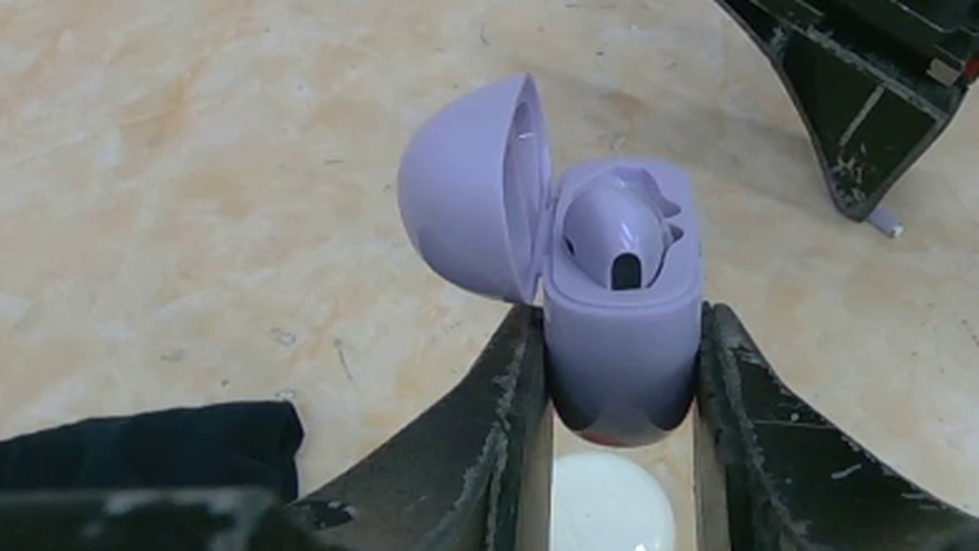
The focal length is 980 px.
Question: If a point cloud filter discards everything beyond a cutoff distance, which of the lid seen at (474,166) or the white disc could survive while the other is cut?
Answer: The lid.

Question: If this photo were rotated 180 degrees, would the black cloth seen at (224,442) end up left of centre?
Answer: No.

